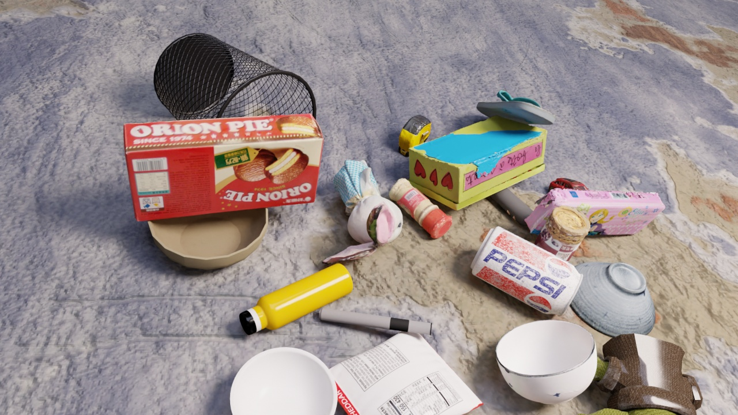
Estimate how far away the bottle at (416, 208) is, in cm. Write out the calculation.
Edge pixels: (392, 186), (446, 232)
Physical span parallel to the image plane: about 11.0 cm
Span in the image = sqrt((446 - 392)^2 + (232 - 186)^2) = 71 px
Focal length: about 530 px
Depth = focal length * physical span / span in the image = 530 * 11.0 / 71 = 82.1 cm
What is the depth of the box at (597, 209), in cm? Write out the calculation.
Edge pixels: (533, 210), (661, 211)
Physical span parallel to the image plane: about 20.4 cm
Span in the image = sqrt((661 - 533)^2 + (211 - 210)^2) = 128 px
Depth = focal length * physical span / span in the image = 530 * 20.4 / 128 = 84.5 cm
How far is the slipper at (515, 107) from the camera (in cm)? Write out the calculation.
Edge pixels: (477, 103), (554, 118)
Physical span parallel to the image plane: about 14.0 cm
Span in the image = sqrt((554 - 477)^2 + (118 - 103)^2) = 78 px
Depth = focal length * physical span / span in the image = 530 * 14.0 / 78 = 95.1 cm
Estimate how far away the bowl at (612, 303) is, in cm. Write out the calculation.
Edge pixels: (570, 305), (653, 305)
Physical span parallel to the image plane: about 12.1 cm
Span in the image = 653 - 570 = 83 px
Depth = focal length * physical span / span in the image = 530 * 12.1 / 83 = 77.3 cm
